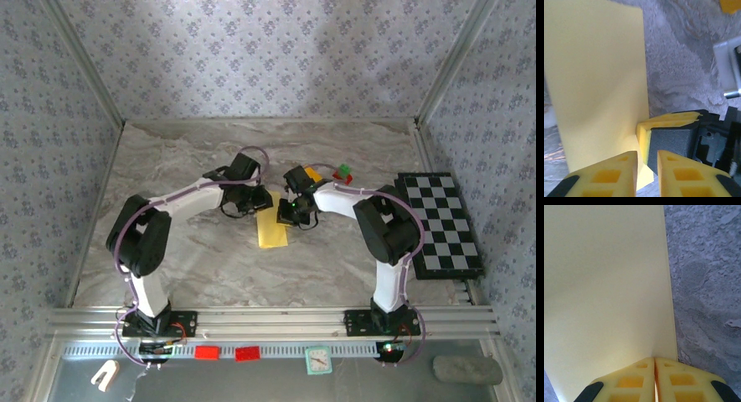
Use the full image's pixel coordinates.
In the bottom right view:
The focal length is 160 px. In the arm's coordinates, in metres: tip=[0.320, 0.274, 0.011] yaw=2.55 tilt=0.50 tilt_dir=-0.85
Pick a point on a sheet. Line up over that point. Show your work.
Sheet: pixel (598, 287)
Where the gripper would land: (657, 364)
Gap right in the picture ≈ -0.034 m
Gap up in the picture ≈ 0.043 m
Picture right, in the arm's axes = (cos(yaw), sin(yaw)) = (cos(2.55), sin(2.55)) = (-0.830, 0.558)
Picture up, in the arm's axes = (-sin(yaw), cos(yaw)) = (-0.558, -0.830)
Move = gap right * picture right + gap up * picture up = -0.034 * (-0.830, 0.558) + 0.043 * (-0.558, -0.830) = (0.004, -0.055) m
Goal = tip + move = (0.320, 0.274) + (0.004, -0.055) = (0.324, 0.219) m
Distance to move = sqrt(0.004^2 + (-0.055)^2) = 0.055 m
Already lined up (within 0.02 m)? 0.055 >= 0.02, so no
